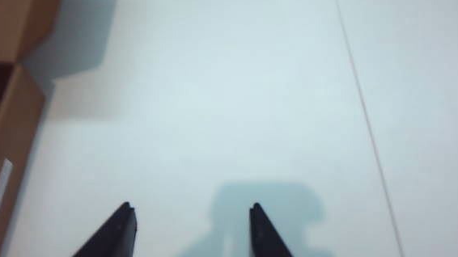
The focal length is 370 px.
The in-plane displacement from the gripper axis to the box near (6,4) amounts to 7.9 inches left and 1.6 inches down.
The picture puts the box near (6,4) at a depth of 13.3 inches.
